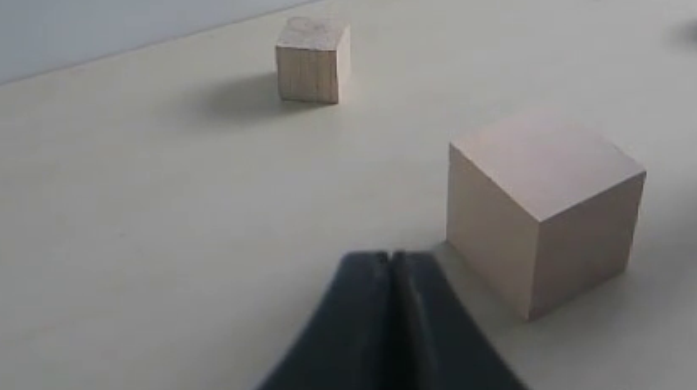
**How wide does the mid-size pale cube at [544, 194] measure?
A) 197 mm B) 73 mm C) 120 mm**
C

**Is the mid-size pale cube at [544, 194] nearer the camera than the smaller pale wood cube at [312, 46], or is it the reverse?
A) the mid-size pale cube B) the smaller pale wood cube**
A

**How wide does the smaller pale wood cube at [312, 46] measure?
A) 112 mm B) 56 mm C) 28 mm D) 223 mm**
B

